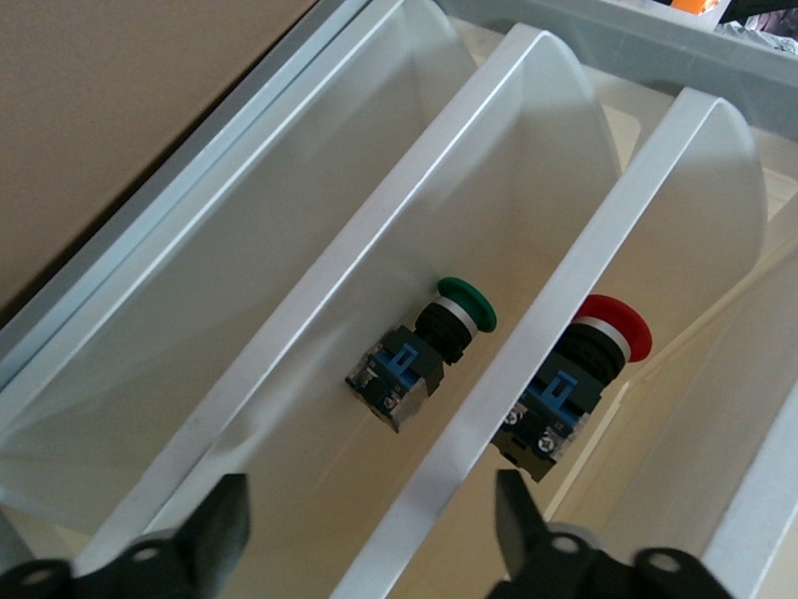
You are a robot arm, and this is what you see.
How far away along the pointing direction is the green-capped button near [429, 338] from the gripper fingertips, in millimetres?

97 mm

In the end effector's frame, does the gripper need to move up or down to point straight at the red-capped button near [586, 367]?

up

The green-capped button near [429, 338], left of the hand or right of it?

right

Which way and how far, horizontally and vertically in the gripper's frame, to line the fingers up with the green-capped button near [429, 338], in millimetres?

right: 24 mm, then up: 36 mm

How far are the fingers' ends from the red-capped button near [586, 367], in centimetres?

11.1 cm

